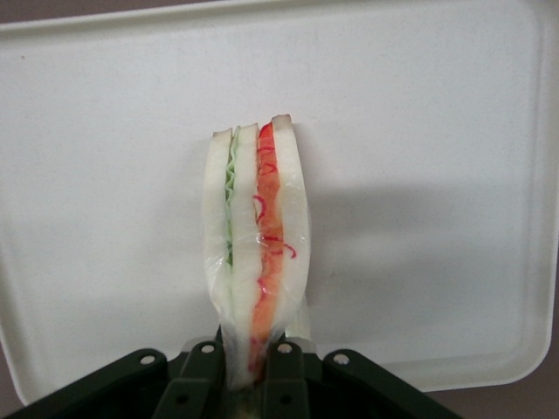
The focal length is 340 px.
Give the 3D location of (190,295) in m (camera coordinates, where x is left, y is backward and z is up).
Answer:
(0.064, -0.237, -0.057)

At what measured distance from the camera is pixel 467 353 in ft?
0.813

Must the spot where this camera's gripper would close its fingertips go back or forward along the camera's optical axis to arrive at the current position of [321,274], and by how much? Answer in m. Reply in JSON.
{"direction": "forward", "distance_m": 0.071}

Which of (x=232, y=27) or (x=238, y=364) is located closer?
(x=238, y=364)

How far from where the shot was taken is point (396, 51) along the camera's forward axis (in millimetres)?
204

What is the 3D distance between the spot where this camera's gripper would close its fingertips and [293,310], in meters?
0.036

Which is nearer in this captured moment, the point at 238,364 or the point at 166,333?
the point at 238,364

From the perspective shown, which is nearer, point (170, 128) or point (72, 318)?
point (170, 128)

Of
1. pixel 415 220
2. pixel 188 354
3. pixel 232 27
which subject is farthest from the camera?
pixel 415 220

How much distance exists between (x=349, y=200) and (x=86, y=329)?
208 mm

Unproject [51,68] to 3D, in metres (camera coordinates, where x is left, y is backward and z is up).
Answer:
(0.140, -0.205, 0.089)

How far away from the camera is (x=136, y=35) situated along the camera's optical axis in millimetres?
202

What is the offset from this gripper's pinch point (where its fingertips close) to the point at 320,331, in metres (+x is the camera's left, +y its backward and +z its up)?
(-0.040, -0.080, -0.032)

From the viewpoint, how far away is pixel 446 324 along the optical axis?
0.243m

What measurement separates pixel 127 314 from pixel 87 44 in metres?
0.178

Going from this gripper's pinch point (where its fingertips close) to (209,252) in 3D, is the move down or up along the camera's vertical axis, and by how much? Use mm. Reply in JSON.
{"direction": "up", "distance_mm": 36}

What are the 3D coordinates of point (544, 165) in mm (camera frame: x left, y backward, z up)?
(-171, -219, 32)

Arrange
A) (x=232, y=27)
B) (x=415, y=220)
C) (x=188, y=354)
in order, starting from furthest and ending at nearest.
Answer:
(x=415, y=220) > (x=232, y=27) > (x=188, y=354)

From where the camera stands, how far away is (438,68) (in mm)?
206

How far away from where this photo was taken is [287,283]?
0.135 metres

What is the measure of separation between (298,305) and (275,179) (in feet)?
0.190

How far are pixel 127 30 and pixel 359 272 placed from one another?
0.212 metres

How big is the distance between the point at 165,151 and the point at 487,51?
0.684ft

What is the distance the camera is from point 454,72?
0.207 m

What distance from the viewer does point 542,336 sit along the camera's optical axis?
0.244 meters

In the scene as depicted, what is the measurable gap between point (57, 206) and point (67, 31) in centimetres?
10.8

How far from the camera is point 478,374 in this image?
25.1 centimetres
